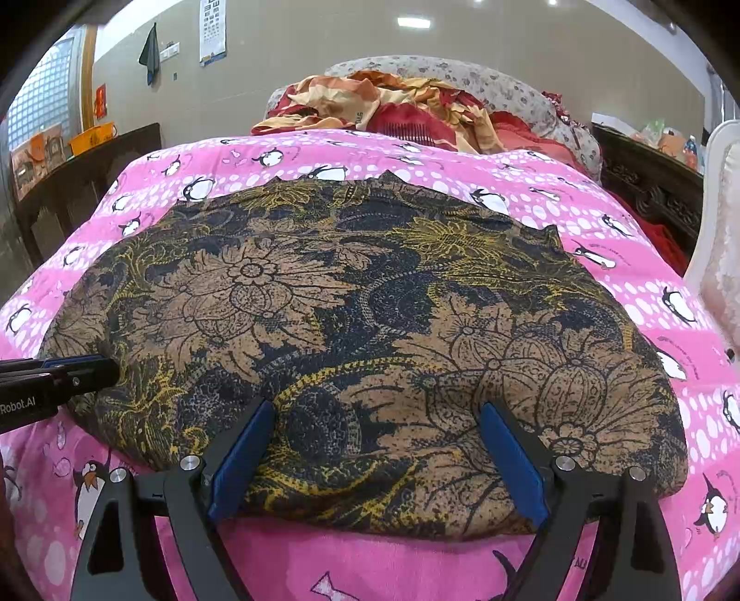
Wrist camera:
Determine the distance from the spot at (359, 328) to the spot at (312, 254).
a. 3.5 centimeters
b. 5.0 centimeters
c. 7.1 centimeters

c.

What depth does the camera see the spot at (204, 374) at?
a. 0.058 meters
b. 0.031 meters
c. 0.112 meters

c.

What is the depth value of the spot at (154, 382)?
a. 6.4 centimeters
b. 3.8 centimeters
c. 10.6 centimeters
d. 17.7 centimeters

c.

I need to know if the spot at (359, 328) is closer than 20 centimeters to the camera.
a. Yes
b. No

a.

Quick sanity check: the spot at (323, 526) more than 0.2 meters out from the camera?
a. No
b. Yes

a.

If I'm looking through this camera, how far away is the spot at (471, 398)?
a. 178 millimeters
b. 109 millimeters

b.

